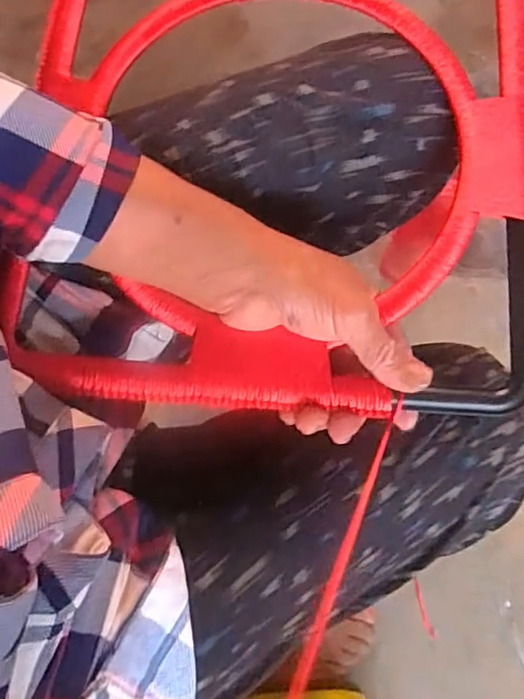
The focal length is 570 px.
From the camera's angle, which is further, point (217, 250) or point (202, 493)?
point (202, 493)

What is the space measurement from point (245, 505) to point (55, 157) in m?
0.230

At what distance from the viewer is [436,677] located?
737 millimetres

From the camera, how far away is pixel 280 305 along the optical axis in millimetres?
318

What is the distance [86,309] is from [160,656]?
0.650 ft

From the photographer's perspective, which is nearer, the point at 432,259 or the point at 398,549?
the point at 432,259

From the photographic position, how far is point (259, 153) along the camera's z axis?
349 millimetres

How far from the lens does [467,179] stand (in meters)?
0.347

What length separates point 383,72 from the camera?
35.3 centimetres

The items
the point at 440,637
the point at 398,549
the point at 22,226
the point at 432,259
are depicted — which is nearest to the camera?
the point at 22,226

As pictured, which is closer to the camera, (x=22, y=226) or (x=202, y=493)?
(x=22, y=226)

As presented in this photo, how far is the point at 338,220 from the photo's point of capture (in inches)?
15.67

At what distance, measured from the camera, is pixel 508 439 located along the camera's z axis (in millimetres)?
409

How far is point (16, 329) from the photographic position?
1.167 ft

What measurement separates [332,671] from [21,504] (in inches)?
22.30

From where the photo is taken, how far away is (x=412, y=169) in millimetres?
375

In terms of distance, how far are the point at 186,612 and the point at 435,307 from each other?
0.584m

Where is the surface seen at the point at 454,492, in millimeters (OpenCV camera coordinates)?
(128, 89, 396)

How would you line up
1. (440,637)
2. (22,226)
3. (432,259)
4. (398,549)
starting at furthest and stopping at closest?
(440,637), (398,549), (432,259), (22,226)

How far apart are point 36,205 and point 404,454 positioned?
0.271m

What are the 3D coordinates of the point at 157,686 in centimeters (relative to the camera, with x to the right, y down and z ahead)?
(-5.4, 17.3, 34.7)

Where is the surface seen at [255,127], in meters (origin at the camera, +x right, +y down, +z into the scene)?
(-0.004, -0.145, 0.348)

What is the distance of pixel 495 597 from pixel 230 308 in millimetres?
599
